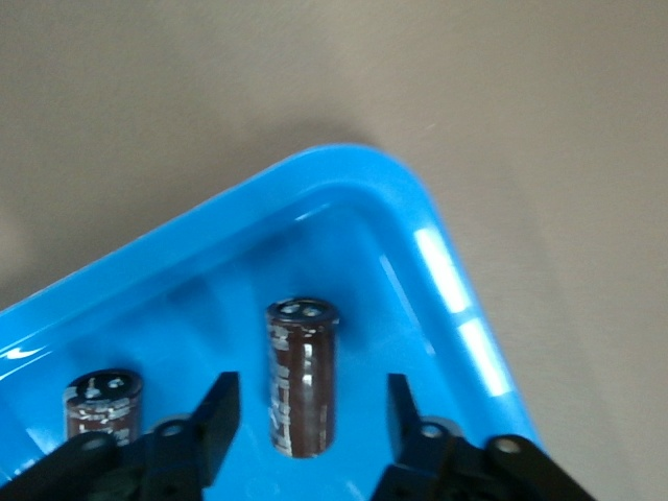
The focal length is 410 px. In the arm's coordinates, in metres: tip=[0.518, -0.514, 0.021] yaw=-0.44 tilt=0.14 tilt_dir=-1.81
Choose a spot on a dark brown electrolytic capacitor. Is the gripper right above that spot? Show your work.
Dark brown electrolytic capacitor: at (303, 376)
Going straight down, the gripper lands at: (312, 403)
Error right in the image ≈ -0.003 m
Error up in the image ≈ 0.014 m
Image right, in the arm's axes = (cos(yaw), sin(yaw)) = (cos(-0.44), sin(-0.44)) = (0.905, -0.426)
Image up, in the arm's axes = (-sin(yaw), cos(yaw)) = (0.426, 0.905)
Move = error right × image right + error up × image up = -0.003 × (0.905, -0.426) + 0.014 × (0.426, 0.905) = (0.003, 0.014) m
Target = tip + move = (0.518, -0.514) + (0.003, 0.014) = (0.521, -0.500) m
Distance to move = √(0.003² + 0.014²) = 0.014 m
Lined up (within 0.02 m)? 0.014 < 0.02, so yes
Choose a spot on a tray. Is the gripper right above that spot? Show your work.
Tray: at (366, 173)
Going straight down, the gripper lands at: (312, 403)
Error right in the image ≈ 0.022 m
Error up in the image ≈ 0.093 m
Image right, in the arm's axes = (cos(yaw), sin(yaw)) = (cos(-0.44), sin(-0.44)) = (0.905, -0.426)
Image up, in the arm's axes = (-sin(yaw), cos(yaw)) = (0.426, 0.905)
Move = error right × image right + error up × image up = 0.022 × (0.905, -0.426) + 0.093 × (0.426, 0.905) = (0.060, 0.075) m
Target = tip + move = (0.518, -0.514) + (0.060, 0.075) = (0.578, -0.439) m
Distance to move = √(0.060² + 0.075²) = 0.096 m
Lined up (within 0.02 m)? 0.096 ≥ 0.02, so no
